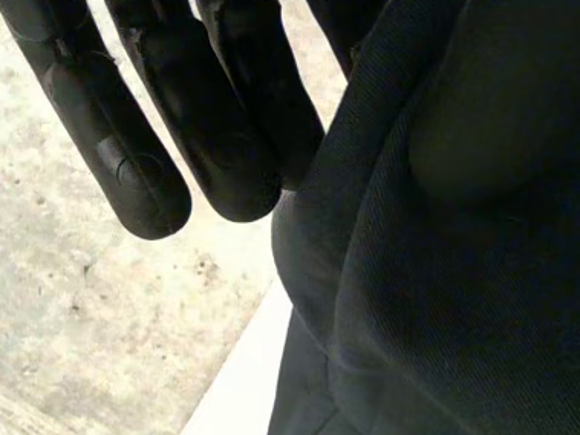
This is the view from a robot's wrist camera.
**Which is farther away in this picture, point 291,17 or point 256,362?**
point 291,17

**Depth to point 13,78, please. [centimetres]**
60.7cm

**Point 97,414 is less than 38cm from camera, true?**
no

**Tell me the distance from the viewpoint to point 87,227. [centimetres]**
59.9cm

